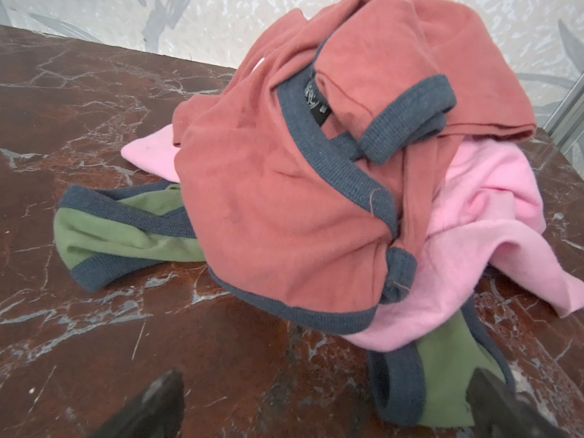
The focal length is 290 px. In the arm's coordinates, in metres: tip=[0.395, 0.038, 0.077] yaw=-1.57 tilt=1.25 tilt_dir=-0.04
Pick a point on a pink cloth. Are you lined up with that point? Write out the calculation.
Pink cloth: pixel (487, 222)
Where the gripper would land if it went straight down: (302, 429)
Offset right in the image ~ 0.089 m
Offset up in the image ~ 0.074 m
Image right, in the arm's axes = (cos(yaw), sin(yaw)) = (cos(-1.57), sin(-1.57)) = (0.001, -1.000)
Image up, in the arm's axes = (-sin(yaw), cos(yaw)) = (1.000, 0.001)
Move = offset right * image right + offset up * image up = 0.089 * (0.001, -1.000) + 0.074 * (1.000, 0.001) = (0.074, -0.089) m
Goal = tip + move = (0.395, 0.038) + (0.074, -0.089) = (0.469, -0.051) m
Length of the move = sqrt(0.074**2 + (-0.089)**2) = 0.116 m
Lined up (within 0.02 m)? 0.116 >= 0.02, so no
